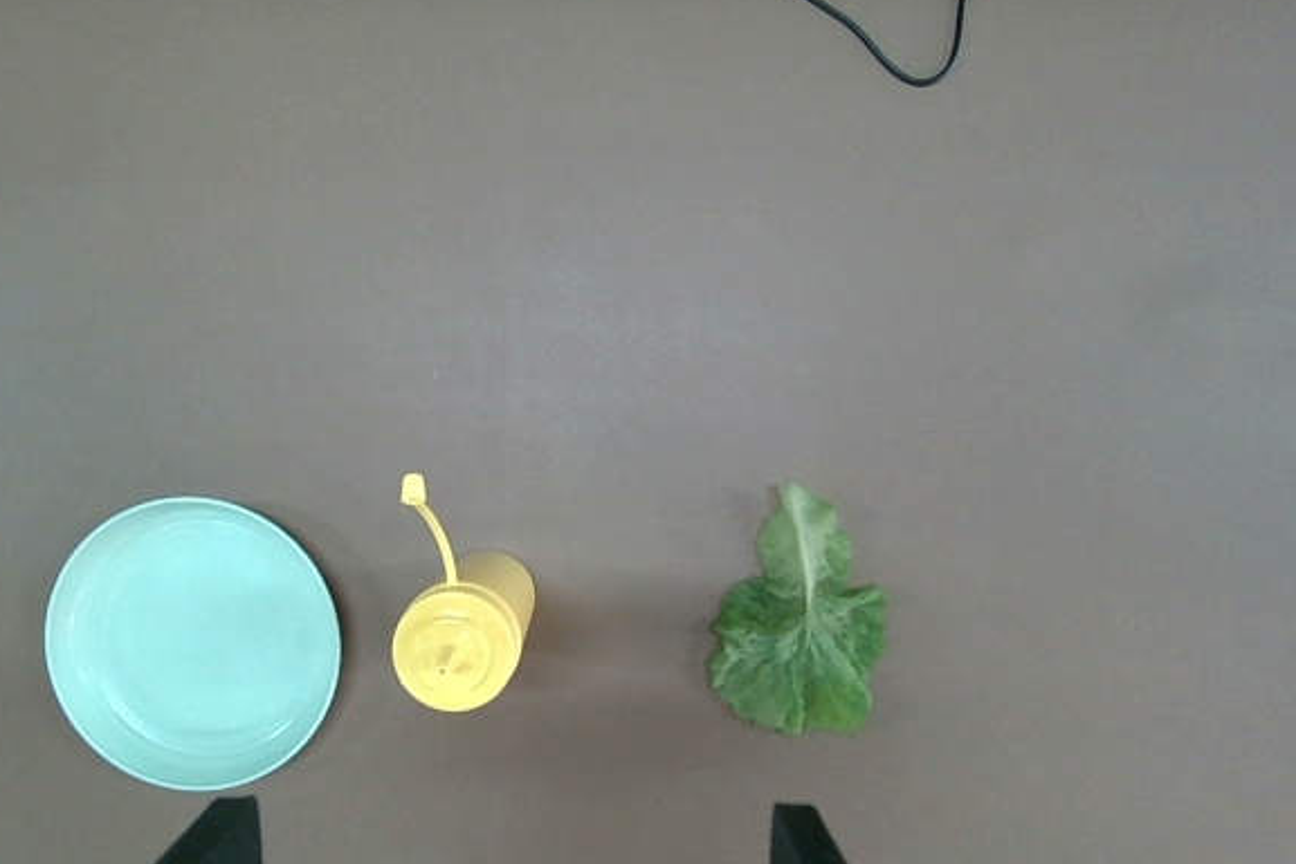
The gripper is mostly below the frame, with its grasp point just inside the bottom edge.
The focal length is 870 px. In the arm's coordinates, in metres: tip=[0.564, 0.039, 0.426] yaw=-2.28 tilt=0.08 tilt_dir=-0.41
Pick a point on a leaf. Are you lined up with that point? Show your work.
Leaf: at (798, 633)
Where the gripper would land: (575, 569)
Error right in the image ~ 0.148 m
Error up in the image ~ -0.044 m
Image right, in the arm's axes = (cos(yaw), sin(yaw)) = (cos(-2.28), sin(-2.28)) = (-0.651, -0.759)
Image up, in the arm's axes = (-sin(yaw), cos(yaw)) = (0.759, -0.651)
Move = error right * image right + error up * image up = 0.148 * (-0.651, -0.759) + (-0.044) * (0.759, -0.651) = (-0.130, -0.084) m
New position = tip + move = (0.564, 0.039) + (-0.130, -0.084) = (0.434, -0.045) m
Length of the move = sqrt((-0.130)**2 + (-0.084)**2) = 0.155 m
Lined up (within 0.02 m)? 0.155 >= 0.02, so no
